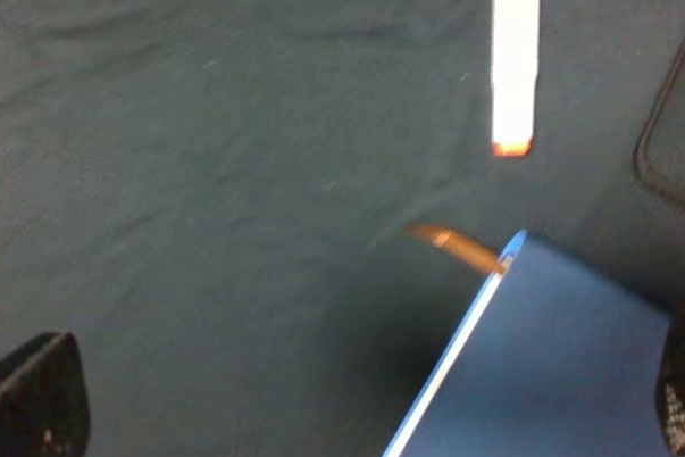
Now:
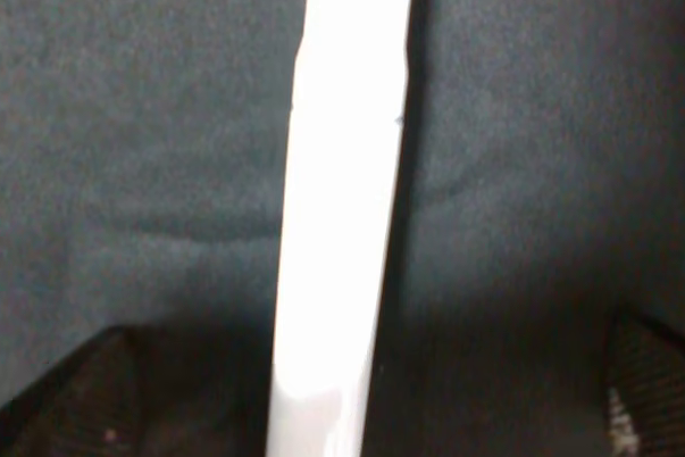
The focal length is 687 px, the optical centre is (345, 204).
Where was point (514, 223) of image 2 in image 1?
out of view
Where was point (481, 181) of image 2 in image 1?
out of view
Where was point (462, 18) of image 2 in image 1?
out of view
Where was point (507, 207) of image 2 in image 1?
out of view
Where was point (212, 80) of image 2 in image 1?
out of view
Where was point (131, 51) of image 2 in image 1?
out of view
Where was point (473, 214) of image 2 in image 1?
out of view
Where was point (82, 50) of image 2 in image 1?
out of view
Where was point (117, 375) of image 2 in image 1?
on the gripper
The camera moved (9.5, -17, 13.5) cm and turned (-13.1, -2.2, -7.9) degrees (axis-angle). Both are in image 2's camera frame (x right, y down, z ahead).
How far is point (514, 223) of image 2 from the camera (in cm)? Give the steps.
Match in image 1: out of view, so can't triangulate
Depth by eye ≈ 11.7 cm
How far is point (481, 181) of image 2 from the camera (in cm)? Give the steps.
Match in image 1: out of view, so can't triangulate
Depth by eye ≈ 11.5 cm
